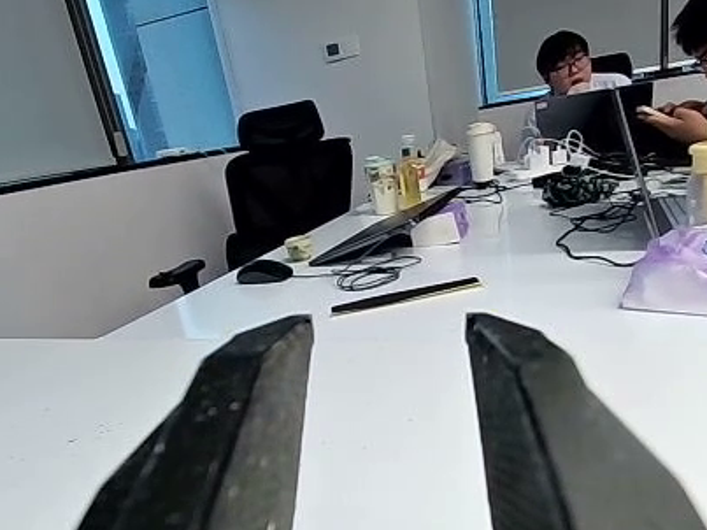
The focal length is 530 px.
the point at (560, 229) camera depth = 38 in
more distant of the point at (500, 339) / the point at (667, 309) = the point at (667, 309)
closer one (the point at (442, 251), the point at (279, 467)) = the point at (279, 467)
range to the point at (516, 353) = 3 in
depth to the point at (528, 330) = 3 in
